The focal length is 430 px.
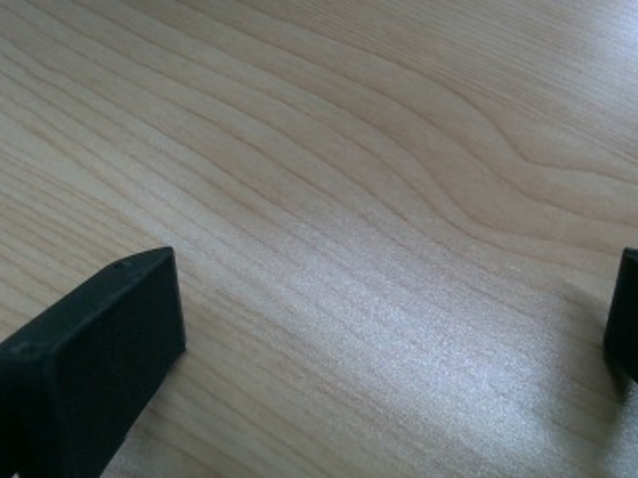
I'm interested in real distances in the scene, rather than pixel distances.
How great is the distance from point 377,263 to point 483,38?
0.284 ft

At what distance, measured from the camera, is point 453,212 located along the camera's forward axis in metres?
0.109

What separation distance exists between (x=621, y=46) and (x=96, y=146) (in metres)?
0.163

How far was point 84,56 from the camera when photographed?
0.143 metres

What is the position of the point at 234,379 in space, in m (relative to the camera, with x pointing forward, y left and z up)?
(0.096, 0.018, -0.031)

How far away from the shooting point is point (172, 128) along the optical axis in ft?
0.419

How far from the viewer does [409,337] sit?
97 millimetres

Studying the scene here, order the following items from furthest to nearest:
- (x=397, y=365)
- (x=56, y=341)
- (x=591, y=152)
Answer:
1. (x=591, y=152)
2. (x=397, y=365)
3. (x=56, y=341)

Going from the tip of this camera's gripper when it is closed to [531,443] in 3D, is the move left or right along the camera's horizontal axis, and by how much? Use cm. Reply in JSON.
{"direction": "right", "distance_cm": 2.5}

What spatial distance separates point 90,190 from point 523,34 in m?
0.139

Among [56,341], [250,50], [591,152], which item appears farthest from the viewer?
[250,50]

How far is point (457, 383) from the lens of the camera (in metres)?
0.091

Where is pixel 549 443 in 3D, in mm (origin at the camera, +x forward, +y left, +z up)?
(85, -47, -42)

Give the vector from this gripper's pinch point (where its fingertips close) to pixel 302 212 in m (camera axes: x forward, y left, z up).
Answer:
(0.002, 0.022, 0.013)

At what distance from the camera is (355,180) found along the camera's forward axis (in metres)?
0.116

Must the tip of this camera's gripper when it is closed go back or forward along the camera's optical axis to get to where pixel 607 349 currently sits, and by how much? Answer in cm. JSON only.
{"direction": "back", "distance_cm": 2.0}

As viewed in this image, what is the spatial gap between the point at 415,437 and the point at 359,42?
116mm

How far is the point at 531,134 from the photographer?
0.387 feet

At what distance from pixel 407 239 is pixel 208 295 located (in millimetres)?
50

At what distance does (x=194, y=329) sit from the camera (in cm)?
10.1

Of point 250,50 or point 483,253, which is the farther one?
point 250,50

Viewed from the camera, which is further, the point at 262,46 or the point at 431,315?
the point at 262,46

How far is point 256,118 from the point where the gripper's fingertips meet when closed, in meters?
0.057

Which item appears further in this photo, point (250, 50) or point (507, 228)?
point (250, 50)

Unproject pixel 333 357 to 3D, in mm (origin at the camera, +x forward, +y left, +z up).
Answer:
(96, -4, -26)

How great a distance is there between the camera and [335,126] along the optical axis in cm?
12.4

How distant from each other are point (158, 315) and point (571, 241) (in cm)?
9.5
